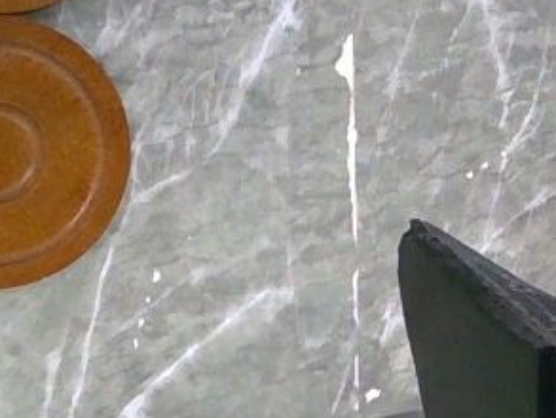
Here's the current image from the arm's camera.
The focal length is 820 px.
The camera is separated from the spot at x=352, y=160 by 0.402 m.
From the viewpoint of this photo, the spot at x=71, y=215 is 0.337 m away.
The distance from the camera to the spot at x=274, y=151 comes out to 0.384 m.
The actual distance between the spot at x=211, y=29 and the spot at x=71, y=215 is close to 0.105 m.
